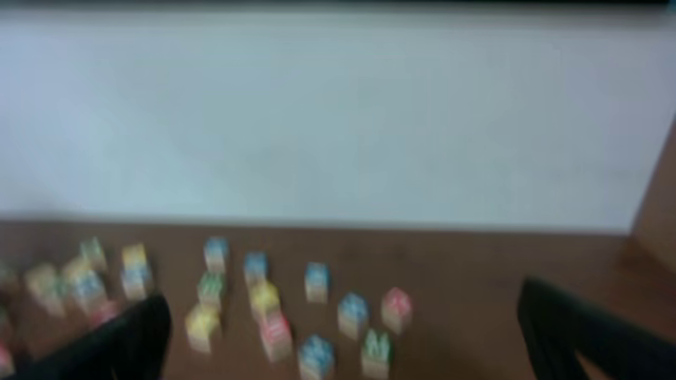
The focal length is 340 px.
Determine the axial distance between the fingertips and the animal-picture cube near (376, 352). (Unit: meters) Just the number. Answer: 0.208
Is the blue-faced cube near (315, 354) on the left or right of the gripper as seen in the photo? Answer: left
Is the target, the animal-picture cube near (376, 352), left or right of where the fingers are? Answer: right
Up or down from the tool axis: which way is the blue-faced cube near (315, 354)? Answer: down
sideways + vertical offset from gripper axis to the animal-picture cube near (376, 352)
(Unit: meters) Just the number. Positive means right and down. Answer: [0.047, 0.264]
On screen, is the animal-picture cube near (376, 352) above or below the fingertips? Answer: below
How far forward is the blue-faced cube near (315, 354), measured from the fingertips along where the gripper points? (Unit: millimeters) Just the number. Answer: 203
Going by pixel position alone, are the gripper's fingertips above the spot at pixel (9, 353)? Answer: yes
